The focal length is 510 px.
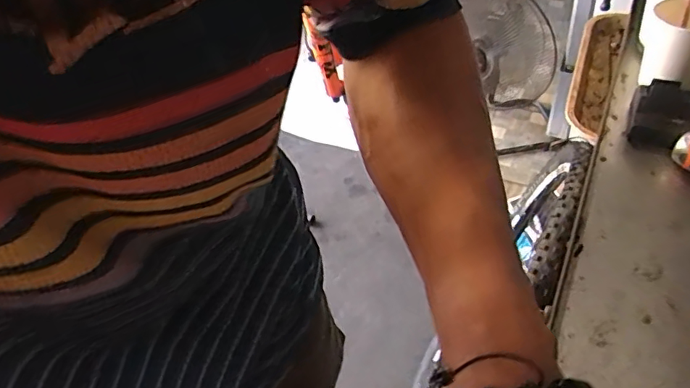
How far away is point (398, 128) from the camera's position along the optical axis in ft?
0.896

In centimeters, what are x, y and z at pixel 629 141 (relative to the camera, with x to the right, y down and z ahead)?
(29.0, -5.4, 50.5)

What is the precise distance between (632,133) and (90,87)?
19.00 inches

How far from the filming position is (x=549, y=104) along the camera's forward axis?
179.5 centimetres

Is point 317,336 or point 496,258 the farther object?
point 317,336

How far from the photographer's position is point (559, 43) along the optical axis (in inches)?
67.30

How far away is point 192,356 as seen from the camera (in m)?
0.387

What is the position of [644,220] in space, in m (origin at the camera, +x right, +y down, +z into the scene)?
(0.266, 0.024, 0.441)

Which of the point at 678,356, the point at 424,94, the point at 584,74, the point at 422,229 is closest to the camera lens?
the point at 422,229

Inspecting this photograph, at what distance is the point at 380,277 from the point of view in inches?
58.00

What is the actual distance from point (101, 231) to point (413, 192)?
15.5 cm

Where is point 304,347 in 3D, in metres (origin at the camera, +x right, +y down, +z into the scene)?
(-0.042, 0.161, 0.544)

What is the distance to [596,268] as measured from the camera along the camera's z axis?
0.406 meters

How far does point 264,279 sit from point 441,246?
23.8 cm

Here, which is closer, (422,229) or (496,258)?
(496,258)

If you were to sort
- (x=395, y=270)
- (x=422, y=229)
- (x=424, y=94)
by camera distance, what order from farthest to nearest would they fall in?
(x=395, y=270) → (x=424, y=94) → (x=422, y=229)

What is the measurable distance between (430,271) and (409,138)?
7.1 centimetres

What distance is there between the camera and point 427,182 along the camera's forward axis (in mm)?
246

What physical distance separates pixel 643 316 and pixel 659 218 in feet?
0.359

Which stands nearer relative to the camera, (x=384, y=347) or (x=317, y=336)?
(x=317, y=336)

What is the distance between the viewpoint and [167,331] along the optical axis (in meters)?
0.377

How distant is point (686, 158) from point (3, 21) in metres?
0.509

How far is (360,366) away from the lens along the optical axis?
1.338 meters
